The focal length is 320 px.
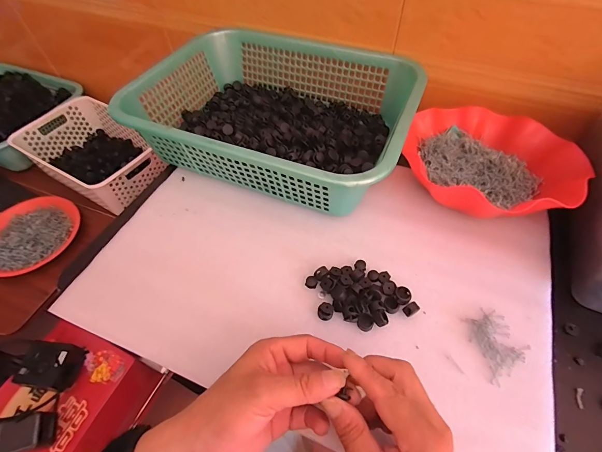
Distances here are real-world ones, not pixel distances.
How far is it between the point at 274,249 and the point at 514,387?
288mm

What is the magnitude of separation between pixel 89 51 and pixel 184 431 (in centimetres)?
105.0

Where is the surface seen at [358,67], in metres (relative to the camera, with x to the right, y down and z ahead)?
(0.094, -0.260, 0.528)

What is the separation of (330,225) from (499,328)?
0.726 feet

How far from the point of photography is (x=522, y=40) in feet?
1.424

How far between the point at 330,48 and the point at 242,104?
174mm

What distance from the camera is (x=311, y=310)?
1.182ft

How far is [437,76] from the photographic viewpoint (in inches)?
20.41

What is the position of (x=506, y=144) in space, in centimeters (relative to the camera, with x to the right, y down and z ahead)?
(30.7, -12.1, 48.1)

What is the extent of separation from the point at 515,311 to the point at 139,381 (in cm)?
62.6

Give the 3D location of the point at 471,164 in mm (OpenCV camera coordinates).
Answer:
(241, -87, 457)

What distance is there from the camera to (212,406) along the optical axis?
237mm

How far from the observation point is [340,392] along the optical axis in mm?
249

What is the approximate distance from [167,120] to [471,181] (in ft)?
1.542

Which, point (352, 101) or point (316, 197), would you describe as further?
point (352, 101)

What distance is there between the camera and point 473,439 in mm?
289

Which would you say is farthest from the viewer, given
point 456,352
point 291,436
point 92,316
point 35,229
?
point 35,229

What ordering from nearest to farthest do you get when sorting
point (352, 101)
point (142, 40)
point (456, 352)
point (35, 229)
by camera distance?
point (456, 352), point (352, 101), point (35, 229), point (142, 40)

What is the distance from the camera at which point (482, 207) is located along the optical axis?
0.368m

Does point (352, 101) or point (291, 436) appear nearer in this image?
point (291, 436)

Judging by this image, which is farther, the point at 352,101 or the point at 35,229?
the point at 35,229

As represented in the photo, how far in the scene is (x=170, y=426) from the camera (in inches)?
9.45

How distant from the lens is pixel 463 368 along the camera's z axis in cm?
31.9
